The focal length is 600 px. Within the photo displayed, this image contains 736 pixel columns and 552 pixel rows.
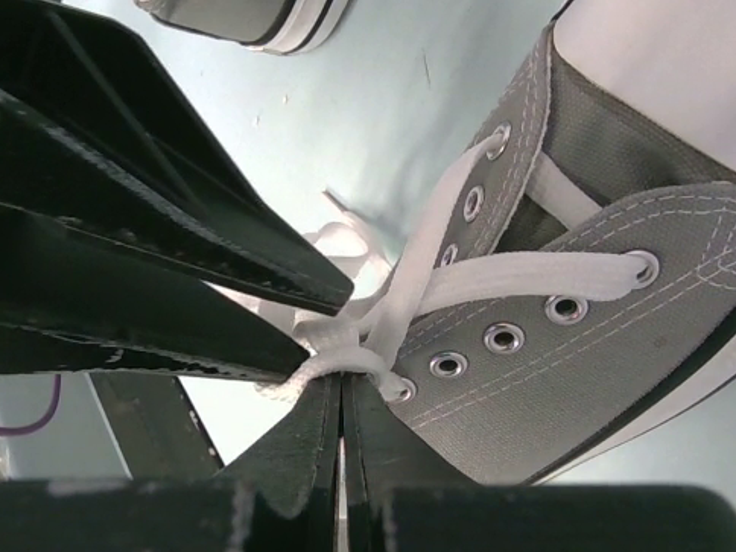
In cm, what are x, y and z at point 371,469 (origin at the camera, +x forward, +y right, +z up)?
(8.0, 0.1, -2.6)

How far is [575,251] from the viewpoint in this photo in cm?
13.0

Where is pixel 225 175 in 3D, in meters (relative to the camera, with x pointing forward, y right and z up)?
(0.132, -0.032, 0.022)

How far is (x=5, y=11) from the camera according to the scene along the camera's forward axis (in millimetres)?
104

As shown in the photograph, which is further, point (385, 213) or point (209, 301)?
point (385, 213)

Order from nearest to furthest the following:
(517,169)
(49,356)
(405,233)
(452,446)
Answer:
(49,356) < (517,169) < (452,446) < (405,233)

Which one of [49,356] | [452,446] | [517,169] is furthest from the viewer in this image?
[452,446]

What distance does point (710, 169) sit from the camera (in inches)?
4.73

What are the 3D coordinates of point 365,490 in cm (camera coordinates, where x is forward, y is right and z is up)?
(7.1, 0.0, -2.6)

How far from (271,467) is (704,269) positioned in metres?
0.099

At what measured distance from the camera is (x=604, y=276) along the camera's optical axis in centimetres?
12.5

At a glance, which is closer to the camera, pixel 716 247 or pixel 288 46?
pixel 716 247

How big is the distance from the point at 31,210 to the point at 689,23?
0.409 feet

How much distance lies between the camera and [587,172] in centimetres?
13.5

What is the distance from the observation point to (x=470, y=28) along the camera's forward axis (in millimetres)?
208

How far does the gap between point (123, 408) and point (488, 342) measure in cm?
38.9

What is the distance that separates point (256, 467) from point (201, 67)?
1.005ft

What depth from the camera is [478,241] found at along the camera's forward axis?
0.472ft

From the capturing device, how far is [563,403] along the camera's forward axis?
152 mm

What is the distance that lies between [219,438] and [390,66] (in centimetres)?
23.9

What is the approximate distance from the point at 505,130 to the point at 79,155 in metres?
0.095

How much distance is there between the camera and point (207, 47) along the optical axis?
332 mm
